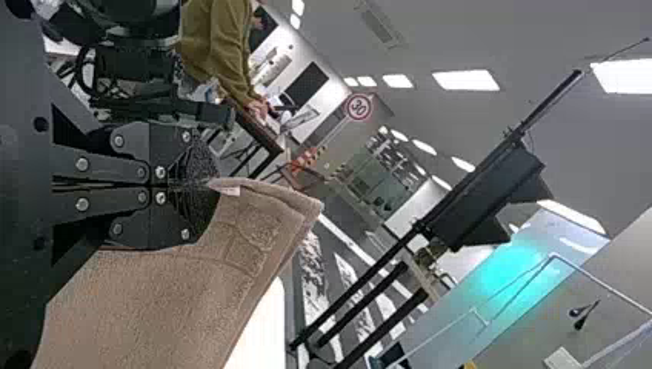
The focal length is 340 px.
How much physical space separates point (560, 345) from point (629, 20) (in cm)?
229.1

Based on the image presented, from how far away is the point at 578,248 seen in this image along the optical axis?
6.915 ft

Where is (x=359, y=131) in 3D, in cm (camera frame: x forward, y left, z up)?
(752.2, -63.3, 116.1)

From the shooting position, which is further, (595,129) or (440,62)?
(440,62)

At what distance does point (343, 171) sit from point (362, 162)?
0.47 metres

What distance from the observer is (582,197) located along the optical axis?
170.93 inches

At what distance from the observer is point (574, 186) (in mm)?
4284

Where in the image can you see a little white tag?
(228, 189)

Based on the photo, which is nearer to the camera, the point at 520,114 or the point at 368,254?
the point at 520,114

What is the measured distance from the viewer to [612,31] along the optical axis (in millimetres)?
2504

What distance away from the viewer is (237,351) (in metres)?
0.53

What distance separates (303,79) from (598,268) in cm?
691.9

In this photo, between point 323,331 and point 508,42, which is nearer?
point 323,331

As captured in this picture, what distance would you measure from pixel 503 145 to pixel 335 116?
5.74m

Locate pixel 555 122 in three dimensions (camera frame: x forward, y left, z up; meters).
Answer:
(3.646, -2.478, 0.671)

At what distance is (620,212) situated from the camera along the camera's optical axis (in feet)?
13.02

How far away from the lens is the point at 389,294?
17.661 ft

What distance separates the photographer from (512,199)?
6.373 feet
